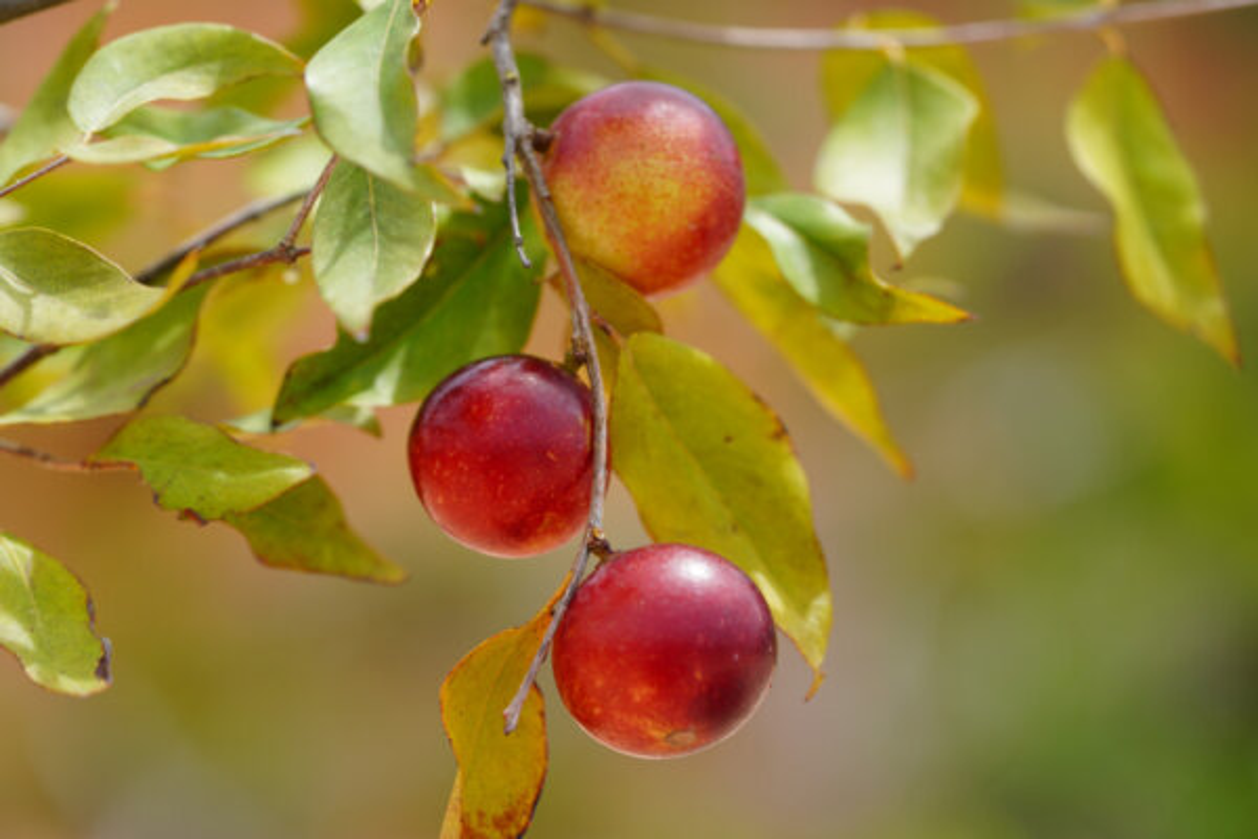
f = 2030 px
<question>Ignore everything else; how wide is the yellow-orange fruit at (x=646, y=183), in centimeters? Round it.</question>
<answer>2 cm</answer>
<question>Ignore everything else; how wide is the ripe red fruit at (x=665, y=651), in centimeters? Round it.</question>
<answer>2 cm</answer>
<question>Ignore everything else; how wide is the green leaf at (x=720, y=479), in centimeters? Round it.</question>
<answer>2 cm</answer>
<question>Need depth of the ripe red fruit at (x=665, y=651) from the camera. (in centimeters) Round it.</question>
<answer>21 cm</answer>
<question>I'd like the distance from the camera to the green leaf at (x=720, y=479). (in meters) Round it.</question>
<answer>0.24 m</answer>
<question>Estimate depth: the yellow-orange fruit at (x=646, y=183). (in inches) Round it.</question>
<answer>9 in</answer>
